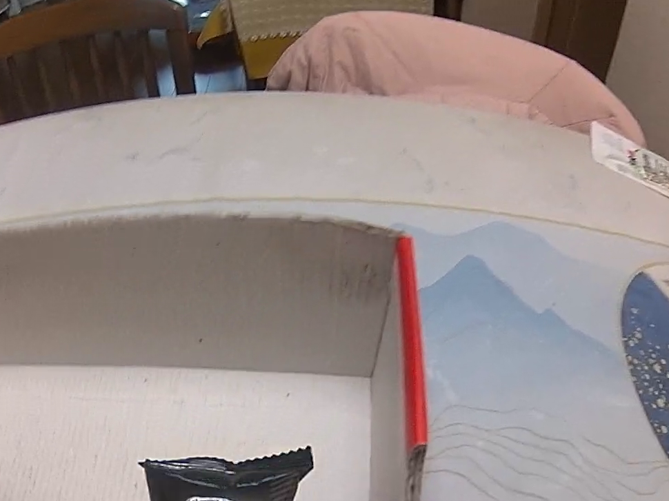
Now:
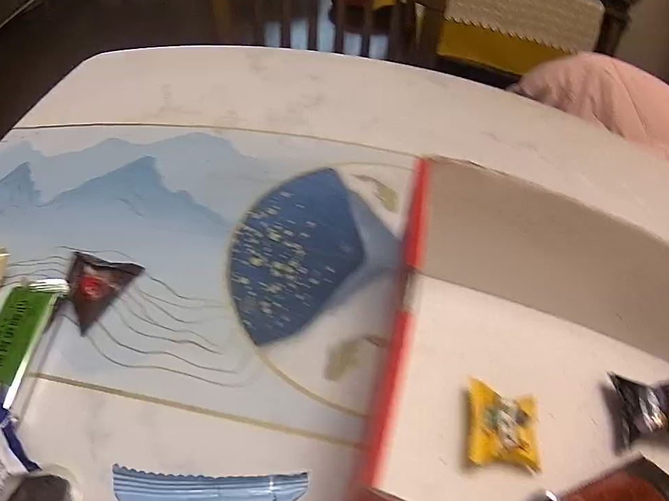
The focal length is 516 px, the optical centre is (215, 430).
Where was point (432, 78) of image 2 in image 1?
[89, 116]
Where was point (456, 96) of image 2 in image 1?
[109, 126]
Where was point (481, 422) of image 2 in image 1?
out of view
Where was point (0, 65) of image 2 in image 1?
out of view
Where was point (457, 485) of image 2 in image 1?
out of view
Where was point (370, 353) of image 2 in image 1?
out of view
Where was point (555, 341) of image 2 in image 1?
[116, 400]
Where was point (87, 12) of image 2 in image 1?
out of view
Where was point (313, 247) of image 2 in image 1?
out of view
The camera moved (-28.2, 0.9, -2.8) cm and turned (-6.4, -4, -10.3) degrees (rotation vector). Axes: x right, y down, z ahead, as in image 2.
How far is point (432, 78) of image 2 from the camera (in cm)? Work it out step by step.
In image 1: (89, 116)
Lens distortion: too large to triangulate
Depth by eye: about 44.9 cm
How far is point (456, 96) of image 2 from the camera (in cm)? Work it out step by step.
In image 1: (109, 126)
Lens distortion: too large to triangulate
Depth by eye: about 43.3 cm
